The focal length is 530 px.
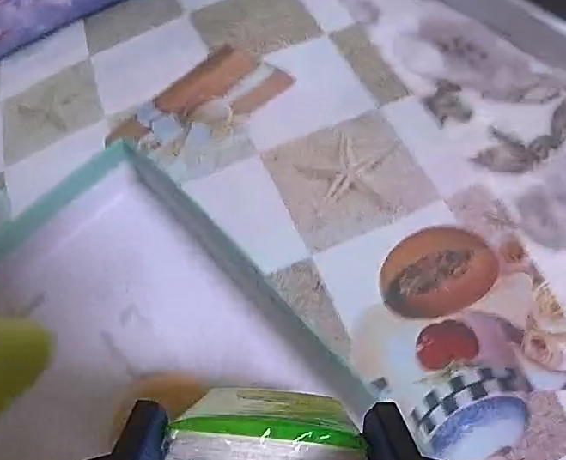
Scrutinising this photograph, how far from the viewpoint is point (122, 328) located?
215 millimetres

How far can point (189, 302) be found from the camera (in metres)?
0.218

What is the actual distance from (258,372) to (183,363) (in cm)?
3.1

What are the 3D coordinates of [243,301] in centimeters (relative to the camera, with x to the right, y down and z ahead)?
(-1.6, 2.9, 21.4)

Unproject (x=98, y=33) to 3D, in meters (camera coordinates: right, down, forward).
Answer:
(-0.120, -0.133, 0.319)

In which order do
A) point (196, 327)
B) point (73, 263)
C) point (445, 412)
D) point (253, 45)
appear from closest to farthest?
point (445, 412) < point (196, 327) < point (73, 263) < point (253, 45)

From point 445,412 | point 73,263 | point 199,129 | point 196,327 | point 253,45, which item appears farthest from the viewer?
point 253,45

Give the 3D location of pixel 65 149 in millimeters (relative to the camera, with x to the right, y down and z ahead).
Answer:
(-118, -45, 269)

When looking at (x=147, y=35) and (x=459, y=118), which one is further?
(x=147, y=35)

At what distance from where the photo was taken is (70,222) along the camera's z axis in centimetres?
23.8

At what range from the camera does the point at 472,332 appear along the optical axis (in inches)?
7.88

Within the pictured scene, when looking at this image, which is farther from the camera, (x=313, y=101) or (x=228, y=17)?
(x=228, y=17)

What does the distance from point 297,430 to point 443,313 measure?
11.6 centimetres

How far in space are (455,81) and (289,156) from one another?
0.100m

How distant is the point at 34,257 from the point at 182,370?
9.5 cm

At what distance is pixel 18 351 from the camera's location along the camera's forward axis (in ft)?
0.444

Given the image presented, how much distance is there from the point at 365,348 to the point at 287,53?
0.554ft

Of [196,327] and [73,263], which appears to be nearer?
[196,327]

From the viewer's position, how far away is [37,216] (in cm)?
22.3

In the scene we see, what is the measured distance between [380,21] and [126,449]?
0.273m

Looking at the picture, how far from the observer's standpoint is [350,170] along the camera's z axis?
9.58 inches

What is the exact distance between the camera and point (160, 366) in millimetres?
205

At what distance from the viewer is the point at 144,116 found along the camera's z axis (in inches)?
10.72
